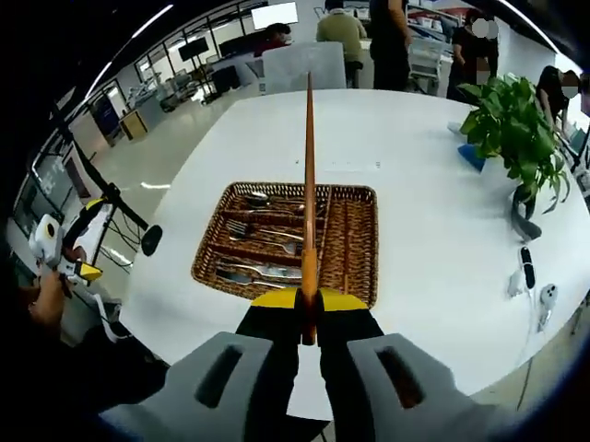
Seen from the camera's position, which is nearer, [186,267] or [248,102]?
[186,267]

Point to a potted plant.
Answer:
[512, 130]

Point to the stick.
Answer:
[309, 184]

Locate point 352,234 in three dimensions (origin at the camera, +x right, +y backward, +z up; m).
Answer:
(0.096, -0.387, -0.060)

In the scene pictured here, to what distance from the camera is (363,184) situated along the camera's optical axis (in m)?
0.464

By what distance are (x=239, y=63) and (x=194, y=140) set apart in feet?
7.368

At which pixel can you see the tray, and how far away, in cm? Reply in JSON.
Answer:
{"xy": [374, 239], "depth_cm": 32.6}

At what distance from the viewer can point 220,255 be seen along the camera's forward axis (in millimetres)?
398

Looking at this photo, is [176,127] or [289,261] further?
[176,127]

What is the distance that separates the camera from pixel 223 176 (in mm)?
565

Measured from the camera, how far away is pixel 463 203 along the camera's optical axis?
1.249 feet

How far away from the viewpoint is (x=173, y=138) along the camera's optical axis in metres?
2.764

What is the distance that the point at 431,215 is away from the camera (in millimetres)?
381

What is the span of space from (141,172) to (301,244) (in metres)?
3.401

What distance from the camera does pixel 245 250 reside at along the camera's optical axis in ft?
1.165

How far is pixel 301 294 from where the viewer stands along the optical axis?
0.103m

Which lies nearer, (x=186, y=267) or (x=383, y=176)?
(x=186, y=267)

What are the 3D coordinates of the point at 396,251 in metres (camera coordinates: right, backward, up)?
(0.182, -0.351, -0.094)

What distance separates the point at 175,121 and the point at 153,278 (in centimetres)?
437.8

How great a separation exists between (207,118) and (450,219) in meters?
3.664
